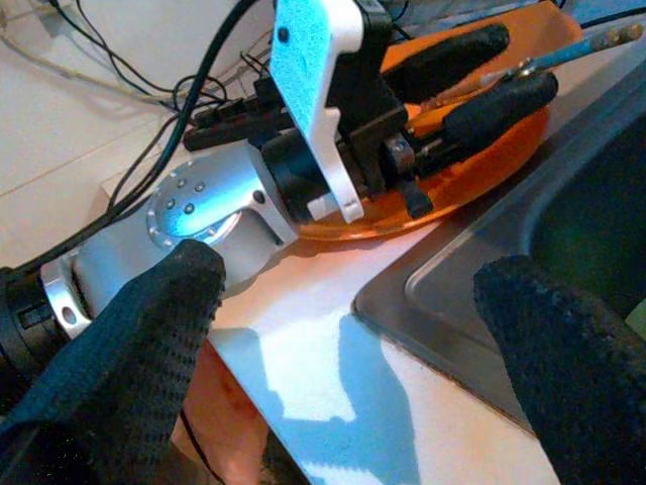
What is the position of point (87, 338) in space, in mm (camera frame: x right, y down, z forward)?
(-37, 16, 64)

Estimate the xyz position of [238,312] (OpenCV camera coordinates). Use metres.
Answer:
(-0.053, 0.047, 0.258)

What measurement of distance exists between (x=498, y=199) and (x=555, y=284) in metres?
0.187

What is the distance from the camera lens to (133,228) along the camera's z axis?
0.197 m

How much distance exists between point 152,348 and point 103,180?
2.509ft

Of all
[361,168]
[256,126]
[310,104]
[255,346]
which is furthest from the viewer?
[256,126]

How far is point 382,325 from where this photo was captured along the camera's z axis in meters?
0.199

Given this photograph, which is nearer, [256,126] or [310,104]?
[310,104]

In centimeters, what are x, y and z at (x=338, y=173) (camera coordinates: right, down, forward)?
(0.8, -2.9, 18.0)

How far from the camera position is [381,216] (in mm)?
251

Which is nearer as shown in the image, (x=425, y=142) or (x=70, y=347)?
(x=70, y=347)

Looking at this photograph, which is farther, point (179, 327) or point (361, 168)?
point (361, 168)

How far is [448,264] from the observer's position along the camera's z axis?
21.7 cm

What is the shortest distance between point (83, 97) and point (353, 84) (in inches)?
26.44

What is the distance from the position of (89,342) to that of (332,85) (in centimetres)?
11.5

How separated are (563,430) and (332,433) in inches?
4.57

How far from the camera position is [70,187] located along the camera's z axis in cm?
70.4

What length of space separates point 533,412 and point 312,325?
152 mm

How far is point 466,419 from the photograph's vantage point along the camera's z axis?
0.489ft

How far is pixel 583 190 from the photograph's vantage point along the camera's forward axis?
0.846 ft

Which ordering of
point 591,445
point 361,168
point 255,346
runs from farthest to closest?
1. point 255,346
2. point 361,168
3. point 591,445

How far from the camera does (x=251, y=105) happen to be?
0.575m

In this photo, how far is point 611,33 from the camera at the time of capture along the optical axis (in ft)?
0.530
